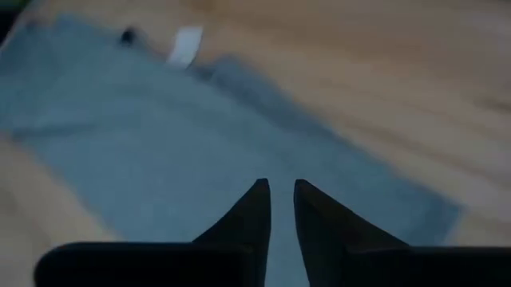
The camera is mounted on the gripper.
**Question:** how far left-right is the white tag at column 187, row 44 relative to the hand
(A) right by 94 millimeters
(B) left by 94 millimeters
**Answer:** (B) left by 94 millimeters

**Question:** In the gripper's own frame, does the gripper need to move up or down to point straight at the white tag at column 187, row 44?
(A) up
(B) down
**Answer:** (A) up

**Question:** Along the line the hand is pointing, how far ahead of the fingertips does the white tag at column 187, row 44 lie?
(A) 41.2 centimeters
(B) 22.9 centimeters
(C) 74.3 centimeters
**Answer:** (B) 22.9 centimeters

